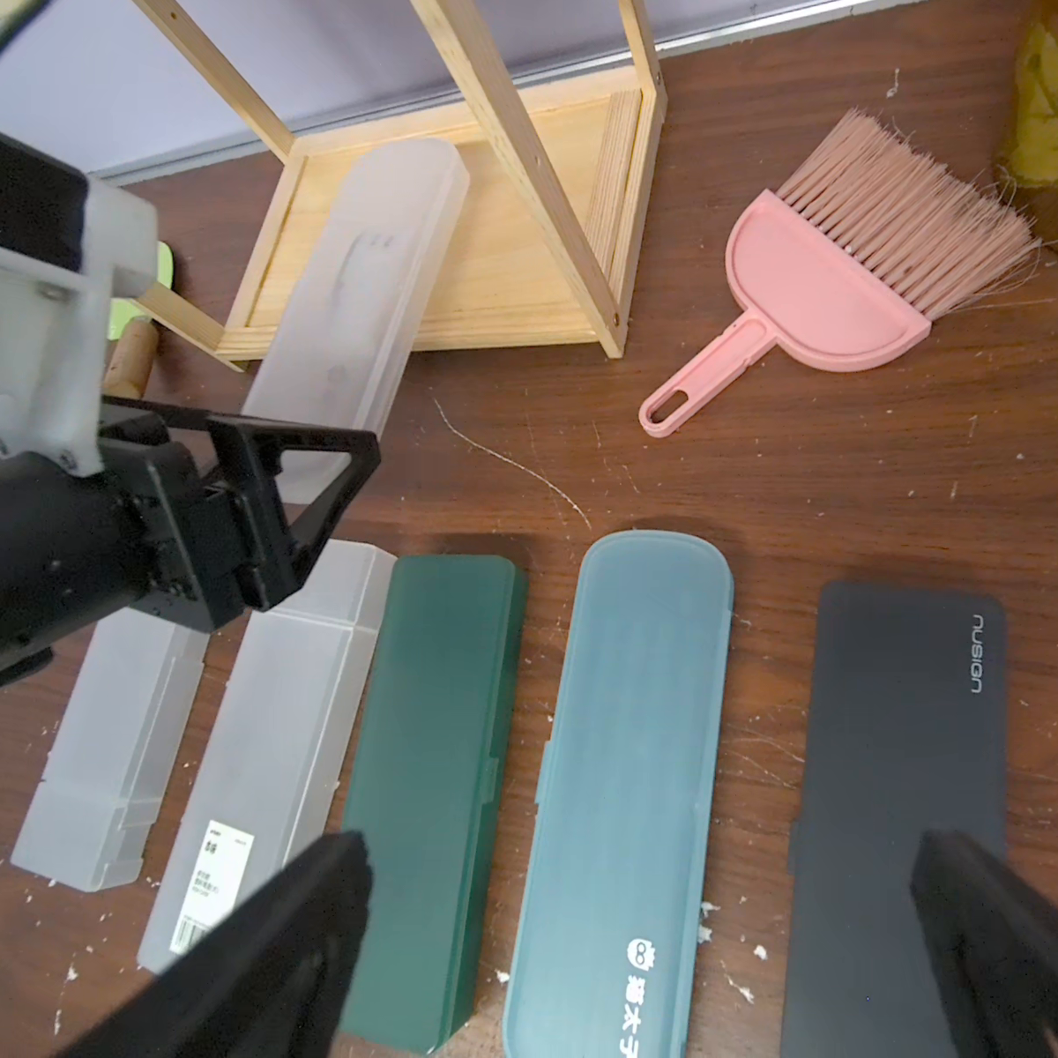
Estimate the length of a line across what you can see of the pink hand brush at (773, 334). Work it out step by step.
True size ~ 19.4 cm
Endpoints: (665, 435), (949, 174)
Apparent size = sqrt((949 - 665)**2 + (435 - 174)**2) = 386 px
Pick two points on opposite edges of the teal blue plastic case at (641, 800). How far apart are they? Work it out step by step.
True size ~ 7.7 cm
Endpoints: (538, 788), (709, 808)
Apparent size = sqrt((709 - 538)**2 + (808 - 788)**2) = 172 px
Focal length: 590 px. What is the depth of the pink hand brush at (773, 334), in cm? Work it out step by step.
Distance = focal length * true size / apparent size = 590 * 19.4 / 386 = 29.7 cm
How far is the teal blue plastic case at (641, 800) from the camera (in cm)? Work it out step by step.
Distance = focal length * true size / apparent size = 590 * 7.7 / 172 = 26.4 cm
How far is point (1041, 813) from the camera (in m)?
0.223
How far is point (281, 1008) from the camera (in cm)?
8.0
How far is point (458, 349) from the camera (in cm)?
37.4
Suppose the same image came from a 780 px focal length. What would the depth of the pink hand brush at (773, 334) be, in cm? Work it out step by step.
Distance = focal length * true size / apparent size = 780 * 19.4 / 386 = 39.2 cm
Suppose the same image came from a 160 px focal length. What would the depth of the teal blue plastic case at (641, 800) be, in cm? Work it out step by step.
Distance = focal length * true size / apparent size = 160 * 7.7 / 172 = 7.2 cm
